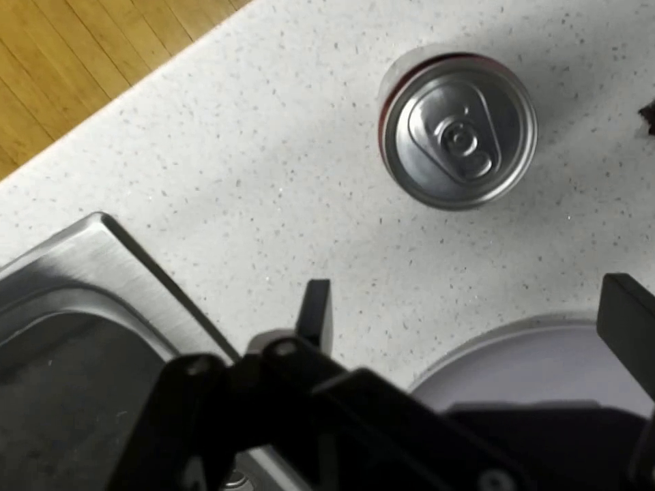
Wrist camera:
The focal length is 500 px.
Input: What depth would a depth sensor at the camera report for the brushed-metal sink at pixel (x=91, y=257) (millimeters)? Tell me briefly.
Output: Its depth is about 321 mm.
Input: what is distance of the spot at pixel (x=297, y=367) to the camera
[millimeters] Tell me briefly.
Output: 107 mm from the camera.
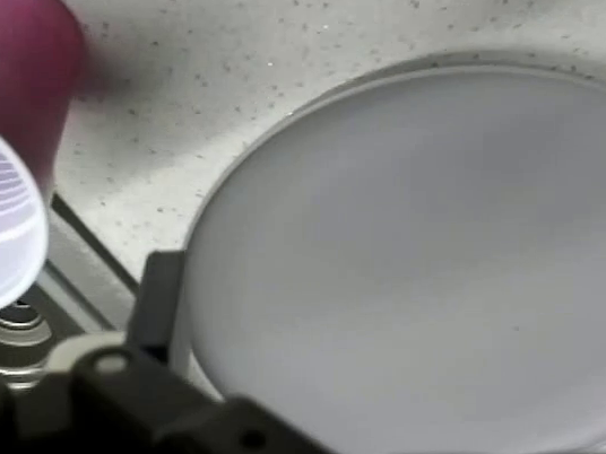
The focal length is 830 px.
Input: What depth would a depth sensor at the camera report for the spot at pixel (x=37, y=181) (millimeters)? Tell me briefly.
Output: Its depth is about 238 mm.
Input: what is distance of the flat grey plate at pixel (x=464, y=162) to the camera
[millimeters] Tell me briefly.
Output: 367 mm from the camera.
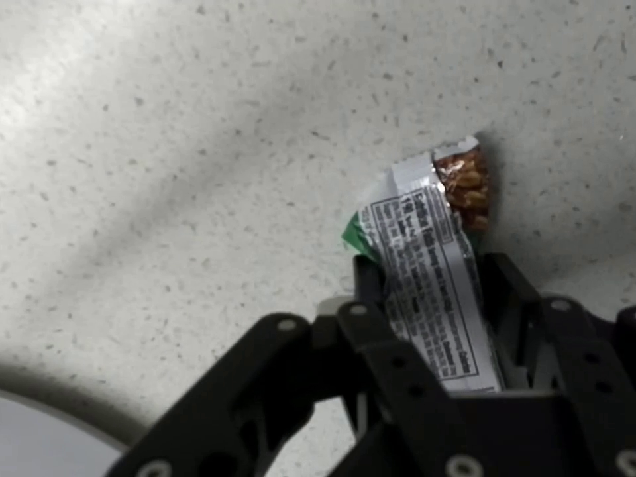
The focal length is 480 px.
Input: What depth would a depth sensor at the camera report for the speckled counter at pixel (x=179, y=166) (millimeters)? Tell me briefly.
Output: Its depth is about 170 mm.
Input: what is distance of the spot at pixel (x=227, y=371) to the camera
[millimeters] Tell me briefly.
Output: 103 mm from the camera.
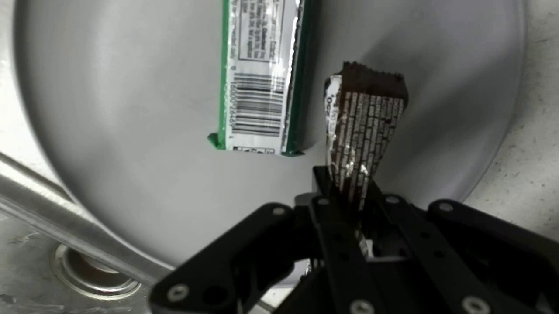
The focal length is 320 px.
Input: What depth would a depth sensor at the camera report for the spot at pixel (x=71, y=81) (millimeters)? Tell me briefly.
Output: Its depth is about 173 mm.
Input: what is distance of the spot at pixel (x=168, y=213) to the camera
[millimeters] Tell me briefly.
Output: 218 mm from the camera.
